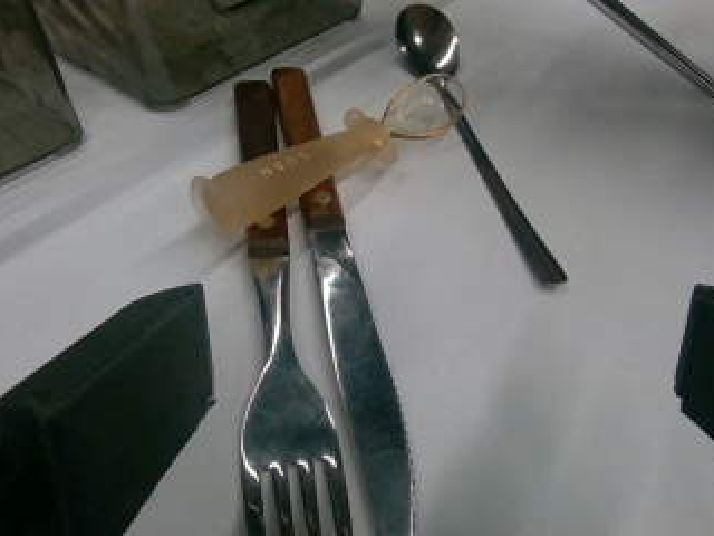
1. which is nearer, the pale plastic syringe at [291, 173] or the long silver spoon at [478, 144]
pale plastic syringe
2. Estimate depth: the wooden-handled fork at [273, 324]. Measure in m.
0.144
3. Estimate the camera's range to the wooden-handled knife at [344, 302]. Measure in m.
0.151
4. how far apart the wooden-handled fork at [273, 324] and the long silver spoon at [478, 144]
Measure in m.
0.129
5. Check whether the distance from the camera to the point at [65, 70] is below 0.46 m.
yes
